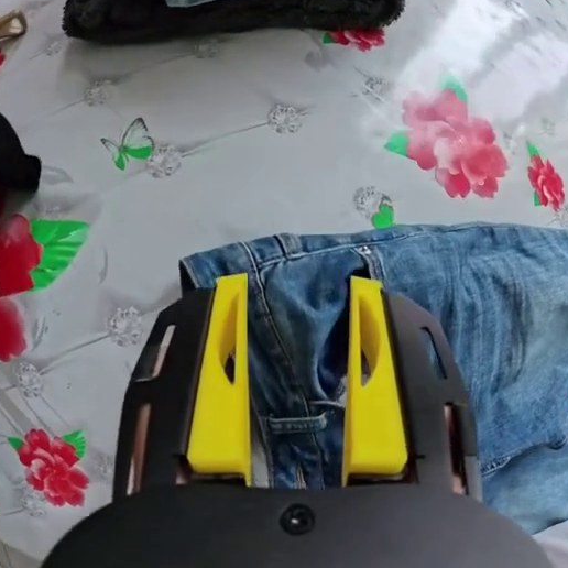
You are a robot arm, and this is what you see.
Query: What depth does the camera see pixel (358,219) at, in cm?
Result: 33.6
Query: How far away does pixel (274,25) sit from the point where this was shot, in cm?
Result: 33.5
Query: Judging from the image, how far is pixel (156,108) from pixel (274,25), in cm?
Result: 19.9
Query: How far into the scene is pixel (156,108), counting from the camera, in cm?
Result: 31.5
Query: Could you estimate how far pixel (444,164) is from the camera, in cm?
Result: 35.8
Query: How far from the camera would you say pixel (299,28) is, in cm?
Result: 34.8
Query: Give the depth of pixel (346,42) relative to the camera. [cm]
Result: 35.6
